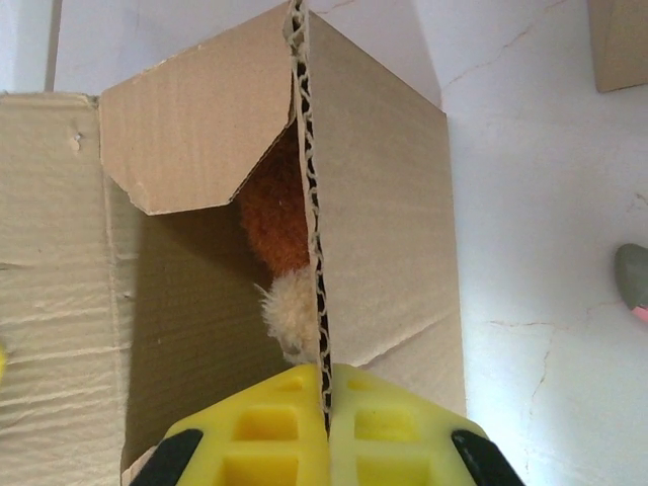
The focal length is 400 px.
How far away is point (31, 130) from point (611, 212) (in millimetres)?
306

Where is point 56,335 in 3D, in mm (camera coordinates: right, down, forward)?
(-127, 44, 189)

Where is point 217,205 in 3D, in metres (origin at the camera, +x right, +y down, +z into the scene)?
(-0.041, -0.015, 0.156)

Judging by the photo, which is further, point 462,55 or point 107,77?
point 107,77

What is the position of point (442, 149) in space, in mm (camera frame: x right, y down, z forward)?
(76, -59, 249)

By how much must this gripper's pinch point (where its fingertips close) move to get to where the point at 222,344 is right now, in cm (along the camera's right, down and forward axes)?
(-6.3, 2.9, 15.2)

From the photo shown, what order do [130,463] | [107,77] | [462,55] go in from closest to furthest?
[130,463], [462,55], [107,77]

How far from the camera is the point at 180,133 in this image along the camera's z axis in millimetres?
167

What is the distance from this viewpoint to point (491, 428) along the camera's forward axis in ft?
0.85

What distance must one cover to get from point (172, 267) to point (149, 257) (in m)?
0.01

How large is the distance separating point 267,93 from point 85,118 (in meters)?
0.12

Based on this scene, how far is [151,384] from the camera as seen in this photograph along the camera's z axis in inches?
8.27

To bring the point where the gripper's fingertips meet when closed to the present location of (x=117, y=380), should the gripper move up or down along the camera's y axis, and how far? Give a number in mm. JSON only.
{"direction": "down", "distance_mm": 35}

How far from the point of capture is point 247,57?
0.471ft

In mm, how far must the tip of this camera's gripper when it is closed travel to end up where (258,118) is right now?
95

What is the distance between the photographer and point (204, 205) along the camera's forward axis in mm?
160

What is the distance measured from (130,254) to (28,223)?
0.152ft

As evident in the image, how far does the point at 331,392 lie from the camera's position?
0.08 m

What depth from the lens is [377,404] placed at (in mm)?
73

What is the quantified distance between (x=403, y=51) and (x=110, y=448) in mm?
303

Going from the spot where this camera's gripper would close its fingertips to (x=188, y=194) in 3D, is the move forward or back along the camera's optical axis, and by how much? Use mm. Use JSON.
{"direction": "forward", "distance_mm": 71}

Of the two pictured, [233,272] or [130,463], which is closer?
[130,463]

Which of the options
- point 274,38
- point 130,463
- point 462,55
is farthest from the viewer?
point 462,55

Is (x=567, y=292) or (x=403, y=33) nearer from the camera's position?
(x=567, y=292)

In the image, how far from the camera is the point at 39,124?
0.19 m

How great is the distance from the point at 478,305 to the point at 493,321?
14mm

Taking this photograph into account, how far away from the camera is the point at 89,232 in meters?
0.20
